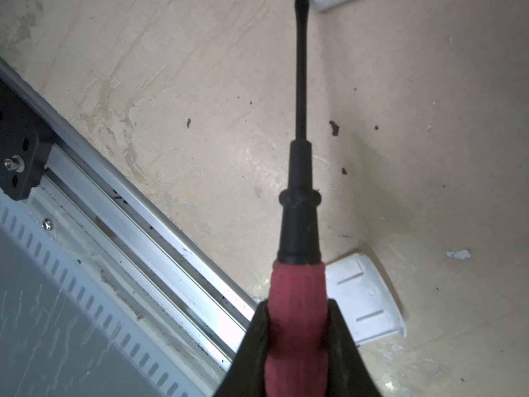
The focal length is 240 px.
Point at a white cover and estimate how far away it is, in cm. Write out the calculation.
Position in the image: (365, 299)
Opposite edges: (341, 259), (383, 338)
Size in the image = sqrt((383 - 341)^2 + (338 - 259)^2) = 89 px
Physical size ≈ 5.0 cm
Distance from the camera = focal length * physical size / size in the image = 240 * 5.0 / 89 = 13.5 cm
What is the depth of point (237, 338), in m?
0.17
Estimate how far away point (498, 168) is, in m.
0.11
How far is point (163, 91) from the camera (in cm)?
15.3
